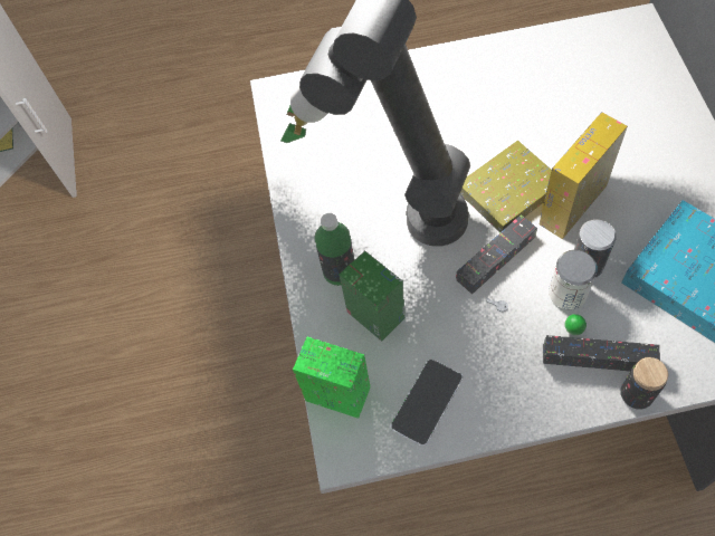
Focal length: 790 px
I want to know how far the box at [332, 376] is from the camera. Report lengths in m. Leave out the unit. 1.29
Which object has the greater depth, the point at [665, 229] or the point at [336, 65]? point at [665, 229]
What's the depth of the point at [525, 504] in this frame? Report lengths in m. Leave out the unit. 2.22
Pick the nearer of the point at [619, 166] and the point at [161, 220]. point at [619, 166]
